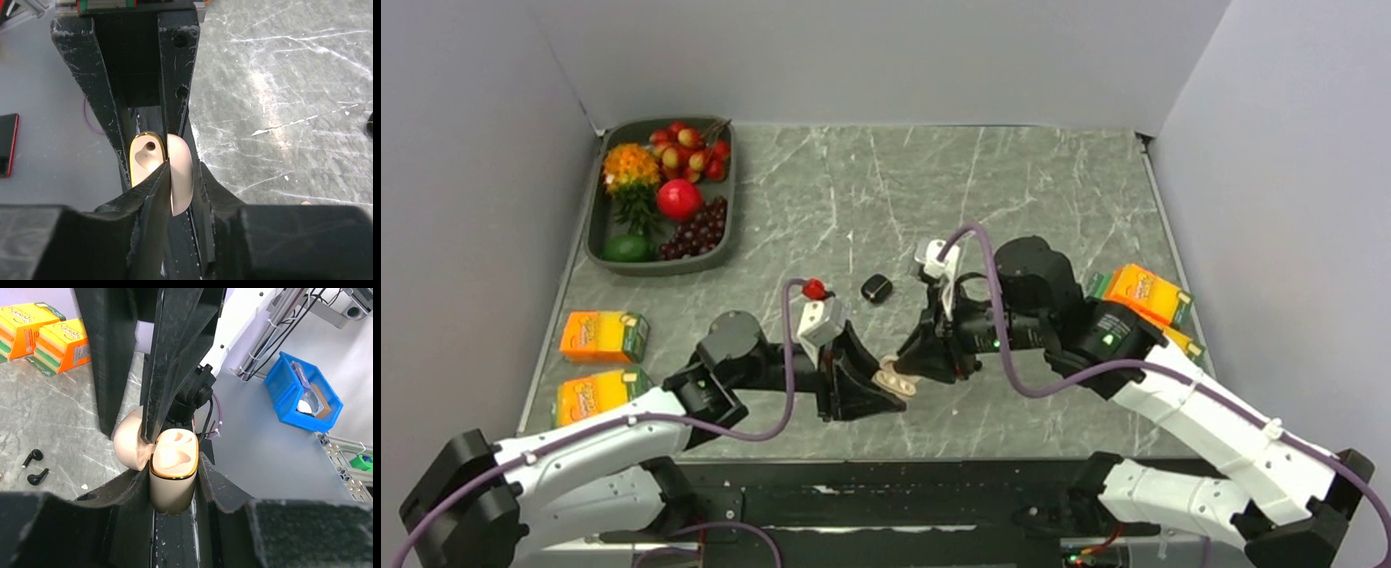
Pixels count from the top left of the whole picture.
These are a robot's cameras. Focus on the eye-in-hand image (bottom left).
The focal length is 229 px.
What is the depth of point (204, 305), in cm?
12.0
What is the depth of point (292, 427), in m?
0.669
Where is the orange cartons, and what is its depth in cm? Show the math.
Pixel: (61, 343)
Endpoints: (53, 323), (65, 371)
Apparent span = sqrt((65 - 53)^2 + (371 - 323)^2) = 49 px
True span: about 9.7 cm
Distance from the camera = focal length * true span / apparent span = 229 * 9.7 / 49 = 45.3 cm
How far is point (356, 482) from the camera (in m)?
0.596
